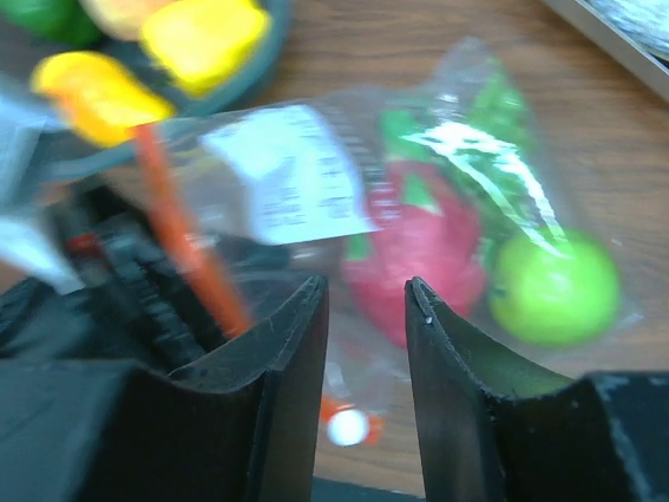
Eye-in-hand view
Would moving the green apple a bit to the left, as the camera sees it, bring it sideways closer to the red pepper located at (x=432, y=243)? yes
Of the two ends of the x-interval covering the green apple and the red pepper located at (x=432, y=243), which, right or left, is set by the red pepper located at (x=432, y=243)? left
